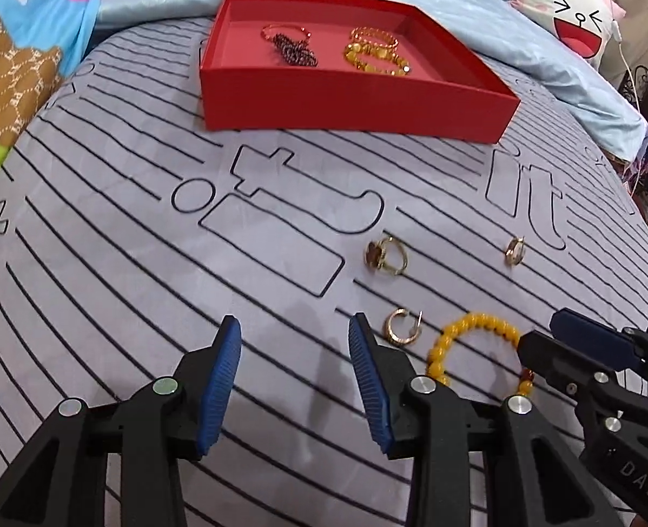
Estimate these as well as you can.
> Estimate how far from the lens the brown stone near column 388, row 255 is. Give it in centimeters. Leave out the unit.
17.4
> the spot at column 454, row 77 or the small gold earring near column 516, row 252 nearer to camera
small gold earring near column 516, row 252
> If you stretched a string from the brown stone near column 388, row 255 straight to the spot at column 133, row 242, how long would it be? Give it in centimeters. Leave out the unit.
13.4
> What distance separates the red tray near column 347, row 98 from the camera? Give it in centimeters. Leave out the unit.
19.4
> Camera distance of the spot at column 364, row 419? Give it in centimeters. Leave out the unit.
13.1
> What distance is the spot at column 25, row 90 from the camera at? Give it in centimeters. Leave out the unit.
18.6
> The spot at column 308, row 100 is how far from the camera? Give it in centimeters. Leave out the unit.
19.2
